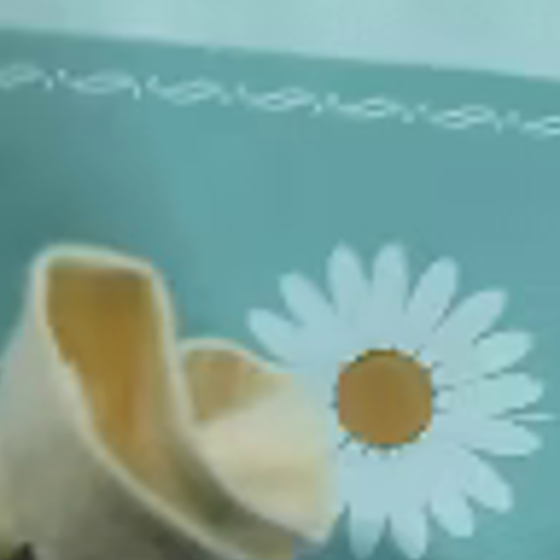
The picture puts the spot at [78, 90] at a depth of 53.7cm.
The picture puts the spot at [189, 277] at a depth of 54.0cm.
The picture puts the spot at [20, 207] at a depth of 53.0cm.
The picture puts the spot at [557, 504] at a depth of 56.1cm.
The picture puts the spot at [527, 119] at a depth of 56.6cm.
The picture puts the spot at [195, 137] at a depth of 54.4cm.
From where the picture was taken, the spot at [504, 8] is about 56.7cm away.
